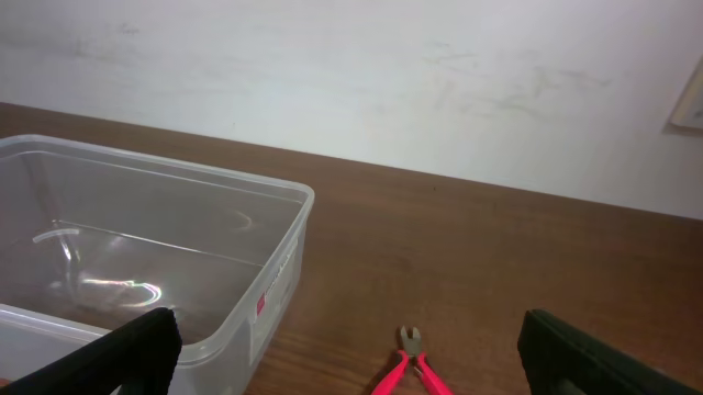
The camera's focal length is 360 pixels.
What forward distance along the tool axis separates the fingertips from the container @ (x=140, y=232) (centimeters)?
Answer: 25.9 centimeters
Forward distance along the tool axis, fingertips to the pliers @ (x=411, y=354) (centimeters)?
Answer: 13.3 centimeters
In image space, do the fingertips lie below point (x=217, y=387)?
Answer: no
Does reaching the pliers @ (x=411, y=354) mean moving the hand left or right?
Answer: right
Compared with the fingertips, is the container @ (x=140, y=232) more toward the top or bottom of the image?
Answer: top
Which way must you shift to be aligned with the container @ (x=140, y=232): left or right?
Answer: left
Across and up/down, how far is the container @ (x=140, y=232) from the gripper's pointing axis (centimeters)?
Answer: left: 22.7 centimeters, down: 12.3 centimeters
